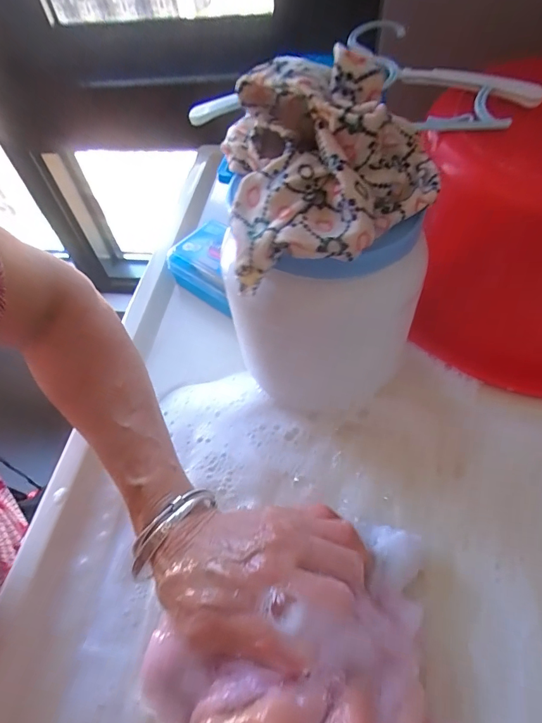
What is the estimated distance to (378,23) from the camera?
0.396 m

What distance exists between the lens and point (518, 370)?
0.356 m

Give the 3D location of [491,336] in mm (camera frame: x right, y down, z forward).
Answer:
(193, -22, 357)

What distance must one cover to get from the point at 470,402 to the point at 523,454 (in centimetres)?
5.3

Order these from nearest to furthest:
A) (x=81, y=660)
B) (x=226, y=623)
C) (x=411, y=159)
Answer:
(x=226, y=623) < (x=411, y=159) < (x=81, y=660)

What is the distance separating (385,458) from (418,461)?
0.025 metres

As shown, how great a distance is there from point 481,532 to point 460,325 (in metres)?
0.172

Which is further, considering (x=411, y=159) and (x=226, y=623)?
(x=411, y=159)

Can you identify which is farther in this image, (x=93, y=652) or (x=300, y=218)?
(x=93, y=652)

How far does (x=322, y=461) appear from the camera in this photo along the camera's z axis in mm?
325

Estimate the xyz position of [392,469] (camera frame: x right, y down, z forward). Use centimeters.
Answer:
(9.6, 8.5, 32.0)

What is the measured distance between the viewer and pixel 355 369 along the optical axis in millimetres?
314

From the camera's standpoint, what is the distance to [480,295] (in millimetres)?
345

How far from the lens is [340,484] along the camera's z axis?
0.315 metres

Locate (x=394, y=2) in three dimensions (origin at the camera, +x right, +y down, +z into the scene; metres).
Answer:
(0.104, -0.303, 0.344)

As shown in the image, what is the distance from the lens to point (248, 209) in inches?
8.70

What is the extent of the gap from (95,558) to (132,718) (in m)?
0.100

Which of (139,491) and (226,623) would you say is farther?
(139,491)

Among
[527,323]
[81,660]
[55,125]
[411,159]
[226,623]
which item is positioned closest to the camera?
[226,623]

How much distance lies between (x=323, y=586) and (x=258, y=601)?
0.036m

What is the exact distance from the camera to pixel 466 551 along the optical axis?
0.926 feet

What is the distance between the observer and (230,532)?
0.785 feet

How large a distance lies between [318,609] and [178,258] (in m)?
0.334
